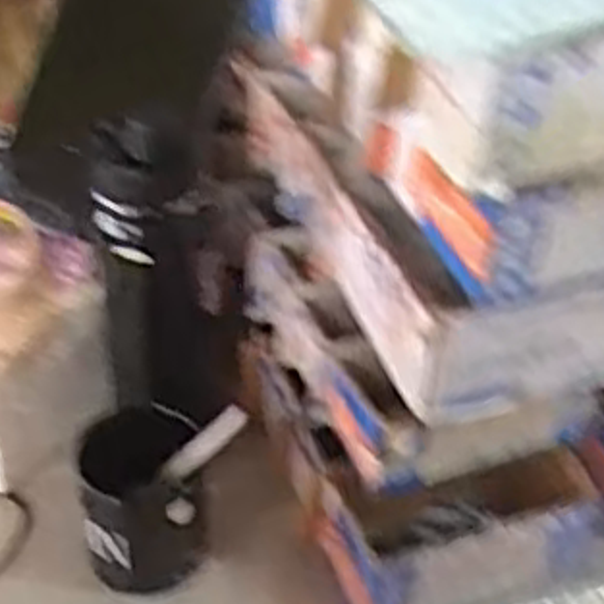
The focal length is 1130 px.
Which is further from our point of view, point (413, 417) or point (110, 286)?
point (110, 286)

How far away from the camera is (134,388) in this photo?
0.79 m

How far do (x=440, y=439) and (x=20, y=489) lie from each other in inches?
12.65

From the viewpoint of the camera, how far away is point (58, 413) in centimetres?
78.2

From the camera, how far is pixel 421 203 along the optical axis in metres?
0.64

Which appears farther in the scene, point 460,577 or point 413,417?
point 460,577

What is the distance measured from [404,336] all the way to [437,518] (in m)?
0.18

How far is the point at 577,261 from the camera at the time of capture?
1.899 feet

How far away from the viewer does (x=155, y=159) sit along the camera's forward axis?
26.22 inches

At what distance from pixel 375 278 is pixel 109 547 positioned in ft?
0.78

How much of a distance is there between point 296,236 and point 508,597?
277 mm

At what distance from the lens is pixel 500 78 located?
18.56 inches

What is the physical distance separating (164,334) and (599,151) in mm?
342

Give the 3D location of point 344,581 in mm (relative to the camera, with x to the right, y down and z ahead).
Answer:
(26, 173, 696)

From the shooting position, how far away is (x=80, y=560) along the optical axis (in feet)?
2.45

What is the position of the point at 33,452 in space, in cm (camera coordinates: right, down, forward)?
(-18.9, 10.6, 78.9)

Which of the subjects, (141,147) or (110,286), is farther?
(110,286)

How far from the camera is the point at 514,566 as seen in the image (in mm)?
728

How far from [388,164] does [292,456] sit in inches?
8.87

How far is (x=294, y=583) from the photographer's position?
0.74m

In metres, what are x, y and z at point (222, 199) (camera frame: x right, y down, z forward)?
(-0.057, -0.073, 0.813)
